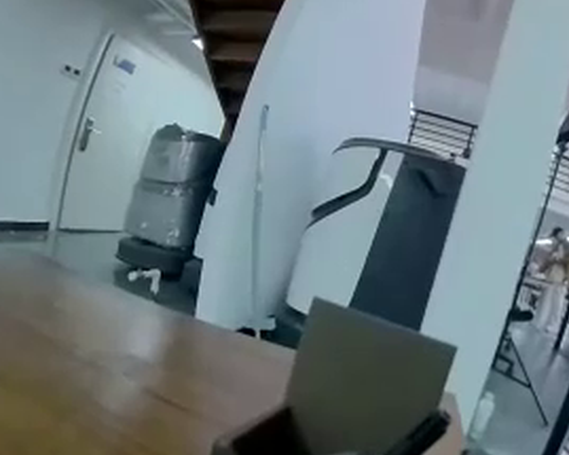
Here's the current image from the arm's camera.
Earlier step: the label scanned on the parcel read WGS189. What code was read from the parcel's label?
WGS189
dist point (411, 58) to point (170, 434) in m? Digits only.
3.61
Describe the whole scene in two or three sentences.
A brown wooden surface fills the lower left, with a dark open container and a flat grey-brown panel near the bottom of the view. Behind it are large white panels or pillars, a dark treadmill-like object, and a stack of plastic-wrapped bundles beside a white door. Wooden stairs rise at the top, and the right side opens onto another area with black railings.
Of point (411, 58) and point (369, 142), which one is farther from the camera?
point (411, 58)
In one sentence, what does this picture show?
It shows a tilted indoor view across a wooden tabletop towards white panels, a white door, wrapped bundles and part of a staircase.
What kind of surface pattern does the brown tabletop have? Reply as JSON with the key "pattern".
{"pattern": "wood grain"}
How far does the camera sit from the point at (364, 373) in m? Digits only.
0.14
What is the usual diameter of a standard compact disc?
About 12 cm
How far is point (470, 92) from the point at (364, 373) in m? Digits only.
6.59
